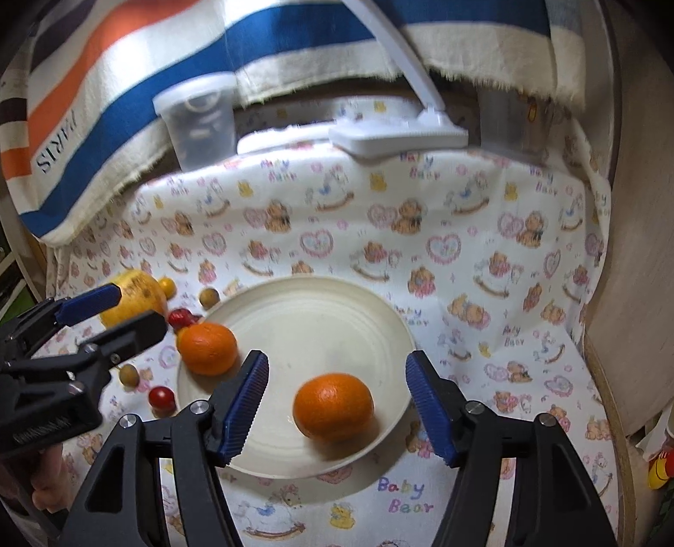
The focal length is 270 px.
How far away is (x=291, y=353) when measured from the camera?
8.70 inches

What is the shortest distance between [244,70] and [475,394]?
1.317ft

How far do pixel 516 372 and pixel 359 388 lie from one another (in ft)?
0.59

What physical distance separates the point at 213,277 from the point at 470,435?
1.083 feet

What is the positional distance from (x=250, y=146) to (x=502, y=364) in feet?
1.19

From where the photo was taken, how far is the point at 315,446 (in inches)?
5.97

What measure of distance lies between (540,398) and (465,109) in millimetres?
338

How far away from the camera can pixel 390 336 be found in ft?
0.72

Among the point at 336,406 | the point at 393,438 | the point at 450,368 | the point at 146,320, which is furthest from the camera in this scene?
the point at 450,368

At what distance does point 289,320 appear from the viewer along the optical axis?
0.25 meters

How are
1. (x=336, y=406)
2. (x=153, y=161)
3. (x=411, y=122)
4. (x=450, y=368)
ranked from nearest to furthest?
(x=336, y=406)
(x=450, y=368)
(x=411, y=122)
(x=153, y=161)

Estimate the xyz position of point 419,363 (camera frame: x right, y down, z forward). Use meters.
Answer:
(0.033, 0.036, 0.100)

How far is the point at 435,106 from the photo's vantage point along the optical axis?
22.0 centimetres

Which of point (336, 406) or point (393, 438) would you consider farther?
point (393, 438)

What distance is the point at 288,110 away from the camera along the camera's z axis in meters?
0.31

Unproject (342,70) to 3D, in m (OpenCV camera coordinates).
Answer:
(0.006, -0.249, 0.253)

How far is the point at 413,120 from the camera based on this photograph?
0.769ft

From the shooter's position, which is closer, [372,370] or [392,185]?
[372,370]

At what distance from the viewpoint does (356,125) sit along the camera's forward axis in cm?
22.6

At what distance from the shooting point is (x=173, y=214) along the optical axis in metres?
0.28

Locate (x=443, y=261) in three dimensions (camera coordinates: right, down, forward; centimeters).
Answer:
(11.0, -1.3, 25.8)

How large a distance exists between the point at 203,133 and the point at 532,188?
0.35 metres
